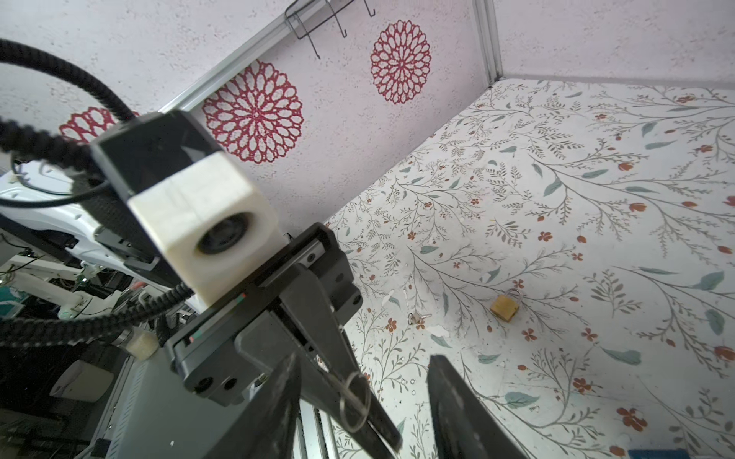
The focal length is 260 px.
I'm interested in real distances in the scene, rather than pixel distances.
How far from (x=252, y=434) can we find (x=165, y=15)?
646 millimetres

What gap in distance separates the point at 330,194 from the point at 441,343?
0.498 m

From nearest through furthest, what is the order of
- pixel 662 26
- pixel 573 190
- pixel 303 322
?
pixel 303 322, pixel 573 190, pixel 662 26

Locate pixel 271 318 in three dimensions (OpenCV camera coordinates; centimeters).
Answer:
(-4.4, 4.2, 12.1)

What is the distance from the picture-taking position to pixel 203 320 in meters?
0.124

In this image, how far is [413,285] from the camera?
41.8cm

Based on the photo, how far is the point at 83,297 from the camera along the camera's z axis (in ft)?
3.186

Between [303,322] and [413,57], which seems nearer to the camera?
[303,322]

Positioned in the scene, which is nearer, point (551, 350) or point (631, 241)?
point (551, 350)

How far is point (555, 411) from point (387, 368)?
18.7cm

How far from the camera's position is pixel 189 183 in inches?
2.96

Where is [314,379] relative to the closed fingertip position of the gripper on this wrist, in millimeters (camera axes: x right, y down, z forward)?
(-20, 12, 15)

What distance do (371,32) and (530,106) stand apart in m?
0.387

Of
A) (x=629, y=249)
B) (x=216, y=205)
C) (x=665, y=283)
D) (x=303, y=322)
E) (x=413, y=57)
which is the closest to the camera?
(x=216, y=205)

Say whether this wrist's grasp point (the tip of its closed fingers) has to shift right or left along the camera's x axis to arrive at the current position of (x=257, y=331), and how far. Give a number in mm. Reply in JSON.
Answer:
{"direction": "left", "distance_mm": 48}

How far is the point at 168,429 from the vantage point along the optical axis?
0.483 m

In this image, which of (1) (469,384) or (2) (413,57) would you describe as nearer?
(1) (469,384)

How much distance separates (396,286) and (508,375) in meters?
0.192

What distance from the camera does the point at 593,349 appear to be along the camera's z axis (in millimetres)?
262

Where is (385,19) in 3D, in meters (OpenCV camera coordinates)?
(0.047, -0.442, 0.593)

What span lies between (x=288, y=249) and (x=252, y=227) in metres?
0.046

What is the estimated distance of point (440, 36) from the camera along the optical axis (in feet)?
2.153

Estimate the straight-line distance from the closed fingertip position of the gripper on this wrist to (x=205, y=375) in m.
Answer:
0.077

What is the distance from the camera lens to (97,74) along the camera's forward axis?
456 mm

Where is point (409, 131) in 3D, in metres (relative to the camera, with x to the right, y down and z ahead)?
(0.126, -0.248, 0.740)

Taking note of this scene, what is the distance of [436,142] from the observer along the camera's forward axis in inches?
25.50

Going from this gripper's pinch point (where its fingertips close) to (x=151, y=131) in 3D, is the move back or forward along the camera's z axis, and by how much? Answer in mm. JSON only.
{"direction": "back", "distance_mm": 17}
